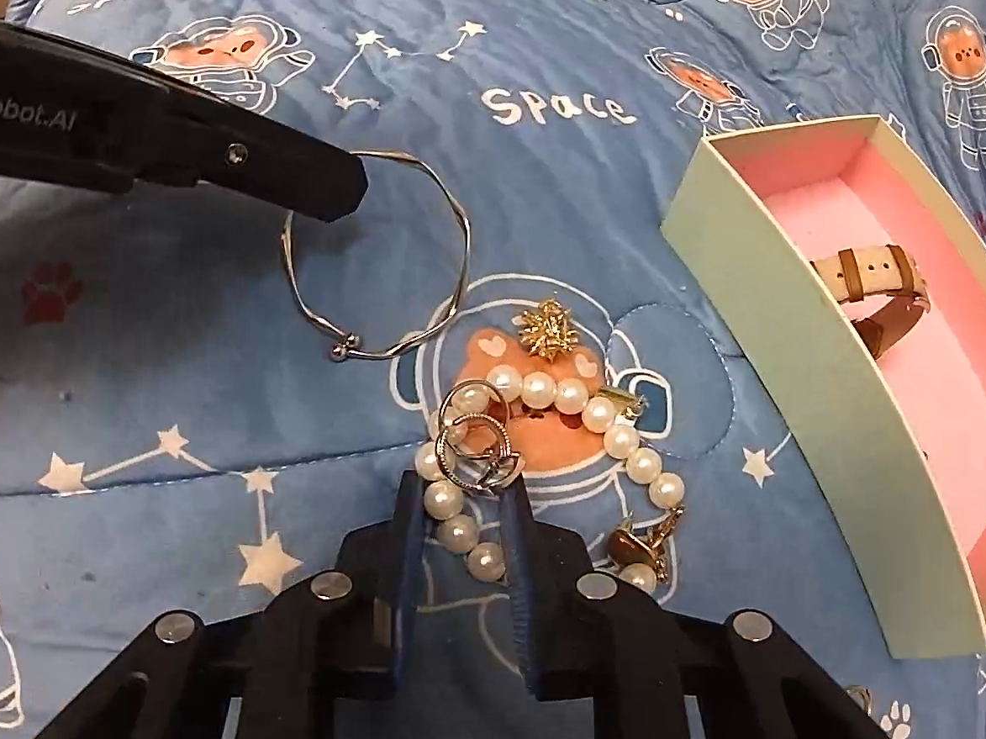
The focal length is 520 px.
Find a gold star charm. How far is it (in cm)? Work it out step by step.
Pixel: (545, 329)
Edges: (536, 308), (557, 356)
Size in the image = √((557 - 536)² + (356 - 308)²) = 52 px
Real size ≈ 1.6 cm
Depth = focal length × real size / size in the image = 520 × 1.6 / 52 = 16.0 cm
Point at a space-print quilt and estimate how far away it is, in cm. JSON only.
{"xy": [107, 423], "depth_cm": 10.2}
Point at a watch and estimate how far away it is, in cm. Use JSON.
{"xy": [854, 275], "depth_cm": 12.5}
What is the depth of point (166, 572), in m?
0.092
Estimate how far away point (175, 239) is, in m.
0.130
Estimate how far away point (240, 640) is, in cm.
6.7
